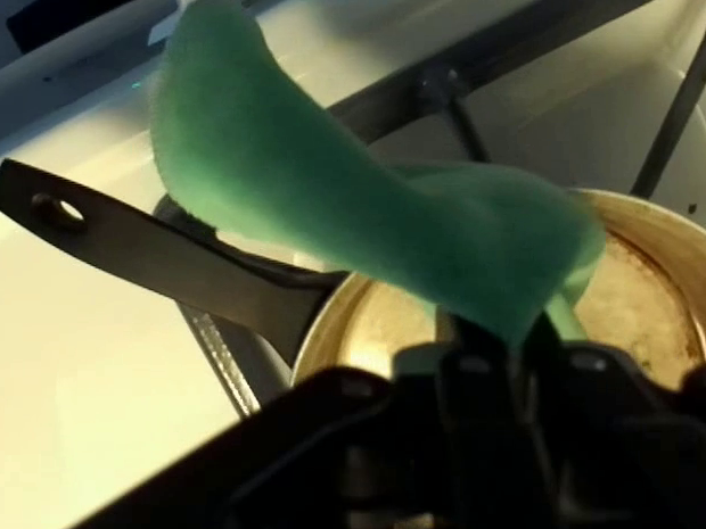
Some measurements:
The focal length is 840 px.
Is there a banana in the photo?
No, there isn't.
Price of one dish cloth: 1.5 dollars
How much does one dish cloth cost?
One dish cloth costs 1.5 dollars.
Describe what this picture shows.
A dark gripper holds a green cloth over a metal pan that sits on a pale stove top.
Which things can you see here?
A green cloth, a pan with a dark handle, a pale stove with dark grates, and a dark gripper.
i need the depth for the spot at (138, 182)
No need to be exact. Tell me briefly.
33 centimetres.
